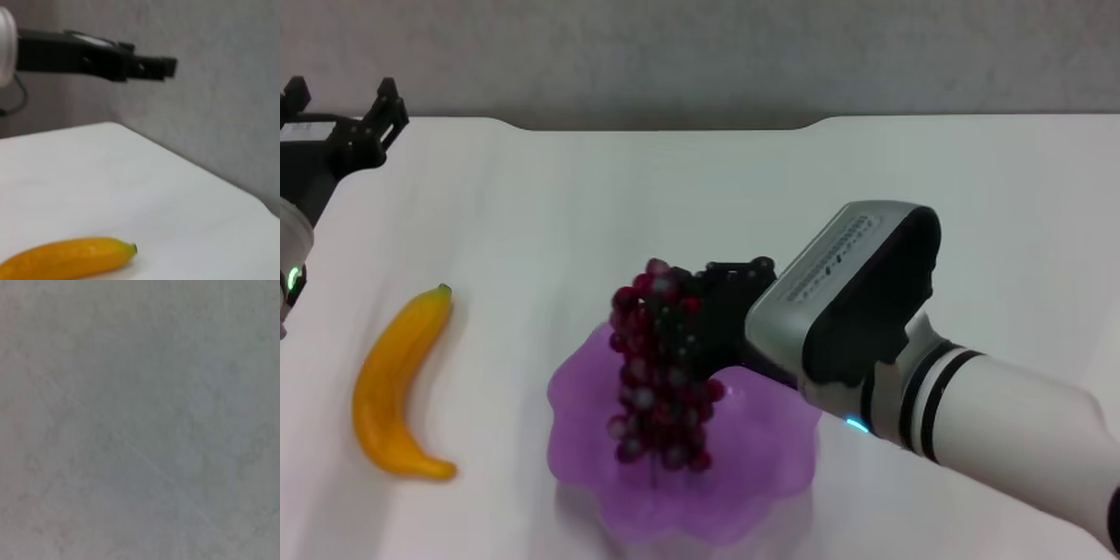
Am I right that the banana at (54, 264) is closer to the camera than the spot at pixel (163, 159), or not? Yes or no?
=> yes
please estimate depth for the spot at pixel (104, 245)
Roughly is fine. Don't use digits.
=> forty-four centimetres
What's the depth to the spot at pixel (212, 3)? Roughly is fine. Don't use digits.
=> sixty-seven centimetres
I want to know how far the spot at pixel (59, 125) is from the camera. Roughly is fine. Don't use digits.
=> one hundred eleven centimetres
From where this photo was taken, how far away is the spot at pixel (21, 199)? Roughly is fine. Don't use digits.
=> fifty-seven centimetres
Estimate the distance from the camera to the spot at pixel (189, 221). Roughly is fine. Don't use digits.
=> fifty-seven centimetres
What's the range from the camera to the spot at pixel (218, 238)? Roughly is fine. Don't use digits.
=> fifty-four centimetres
